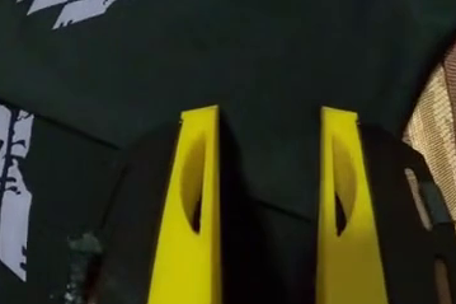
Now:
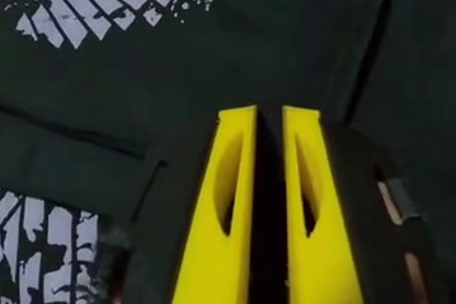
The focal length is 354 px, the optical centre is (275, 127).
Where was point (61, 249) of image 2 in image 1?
out of view
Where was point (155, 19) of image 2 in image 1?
moved
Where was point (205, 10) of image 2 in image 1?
moved
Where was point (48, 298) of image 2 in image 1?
out of view
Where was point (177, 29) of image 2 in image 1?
moved
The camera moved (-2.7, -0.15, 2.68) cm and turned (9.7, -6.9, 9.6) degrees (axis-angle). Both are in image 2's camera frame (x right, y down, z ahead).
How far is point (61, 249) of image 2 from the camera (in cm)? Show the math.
In image 1: out of view, so can't triangulate
Estimated depth ≈ 20.3 cm
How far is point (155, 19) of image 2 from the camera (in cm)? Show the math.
In image 1: it moved, so can't triangulate
Estimated depth ≈ 25.4 cm
